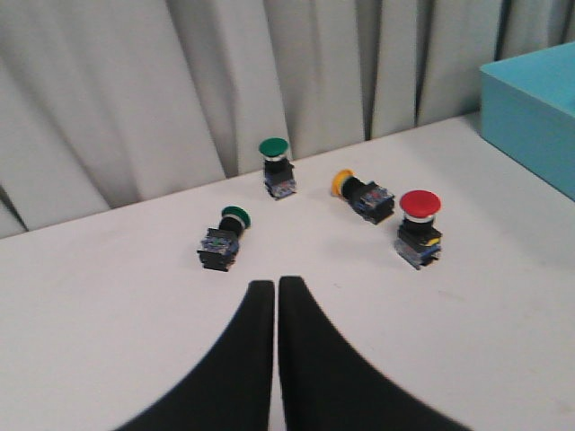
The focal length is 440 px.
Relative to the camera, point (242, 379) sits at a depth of 70 mm.
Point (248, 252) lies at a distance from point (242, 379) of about 446 mm.
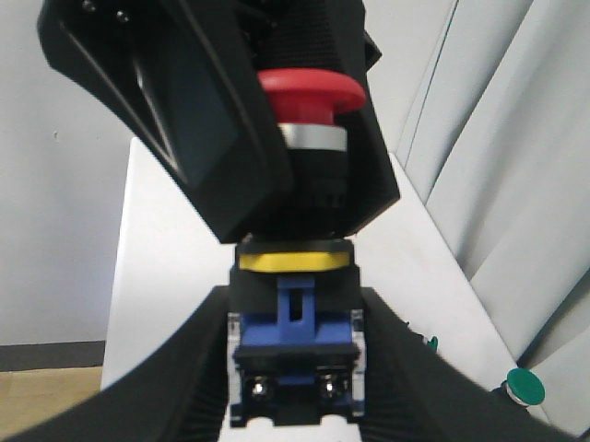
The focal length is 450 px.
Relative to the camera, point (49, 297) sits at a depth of 996 mm.
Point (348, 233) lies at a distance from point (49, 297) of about 1048 mm.
